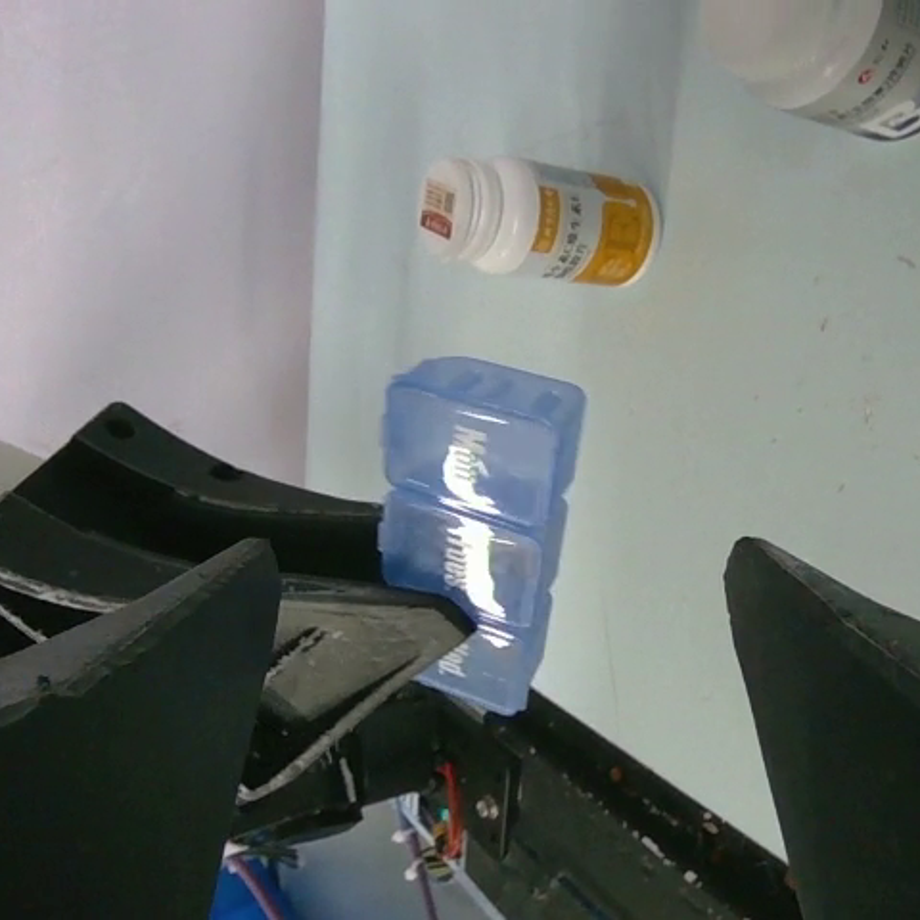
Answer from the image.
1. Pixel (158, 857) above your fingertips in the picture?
no
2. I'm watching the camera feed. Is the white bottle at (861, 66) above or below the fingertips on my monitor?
above
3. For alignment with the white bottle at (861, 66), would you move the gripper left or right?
right
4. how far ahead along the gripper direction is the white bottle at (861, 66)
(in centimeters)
15.7
